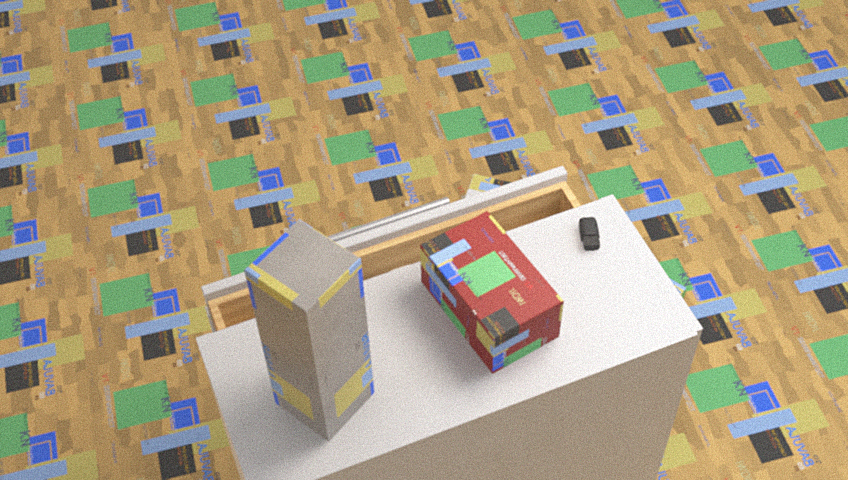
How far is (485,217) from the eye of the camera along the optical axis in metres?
1.17

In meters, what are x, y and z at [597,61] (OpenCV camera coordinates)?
(0.304, -0.313, 2.058)

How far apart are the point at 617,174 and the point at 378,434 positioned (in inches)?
36.48

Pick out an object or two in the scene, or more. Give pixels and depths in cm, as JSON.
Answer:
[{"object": "plug", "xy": [589, 233], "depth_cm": 121.5}]

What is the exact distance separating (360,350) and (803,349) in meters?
0.89

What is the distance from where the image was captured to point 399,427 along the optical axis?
1.10 m

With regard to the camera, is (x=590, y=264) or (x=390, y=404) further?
(x=590, y=264)

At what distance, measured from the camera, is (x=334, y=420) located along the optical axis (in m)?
1.07

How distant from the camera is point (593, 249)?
1213 millimetres

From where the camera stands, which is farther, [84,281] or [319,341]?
[84,281]

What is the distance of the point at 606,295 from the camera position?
3.882 ft

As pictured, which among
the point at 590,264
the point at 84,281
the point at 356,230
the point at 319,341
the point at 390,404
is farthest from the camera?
the point at 84,281

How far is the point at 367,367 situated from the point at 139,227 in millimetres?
882

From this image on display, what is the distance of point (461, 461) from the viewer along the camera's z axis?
1.16 m

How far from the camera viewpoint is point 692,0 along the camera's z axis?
2.15 meters

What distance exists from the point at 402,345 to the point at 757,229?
34.29 inches

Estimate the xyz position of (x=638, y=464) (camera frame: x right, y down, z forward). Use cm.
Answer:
(24.7, 25.8, 135.1)

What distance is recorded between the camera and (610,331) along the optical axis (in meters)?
1.16
